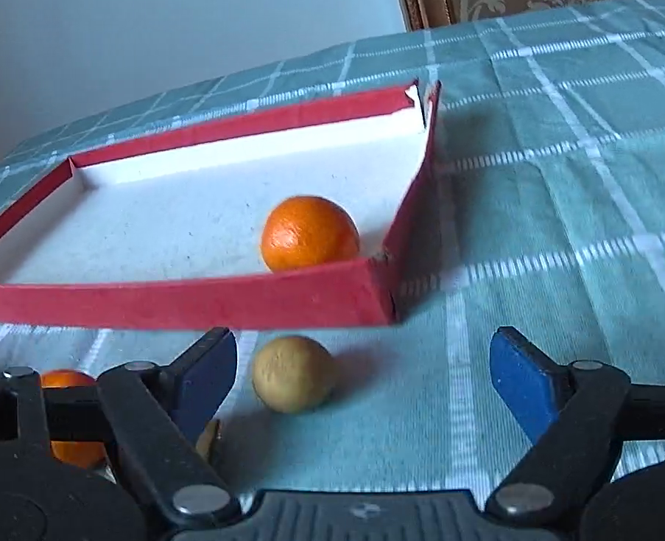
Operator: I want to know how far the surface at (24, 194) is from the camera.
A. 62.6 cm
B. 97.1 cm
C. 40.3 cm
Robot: C
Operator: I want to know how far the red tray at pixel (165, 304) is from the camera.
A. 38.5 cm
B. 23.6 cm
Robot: B
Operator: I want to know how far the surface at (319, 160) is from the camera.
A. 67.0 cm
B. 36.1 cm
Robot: B
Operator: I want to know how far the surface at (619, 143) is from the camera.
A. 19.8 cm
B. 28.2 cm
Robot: B
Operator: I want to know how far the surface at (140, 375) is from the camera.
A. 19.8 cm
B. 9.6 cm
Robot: B
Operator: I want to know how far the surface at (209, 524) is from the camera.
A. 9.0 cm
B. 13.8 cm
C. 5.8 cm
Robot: C
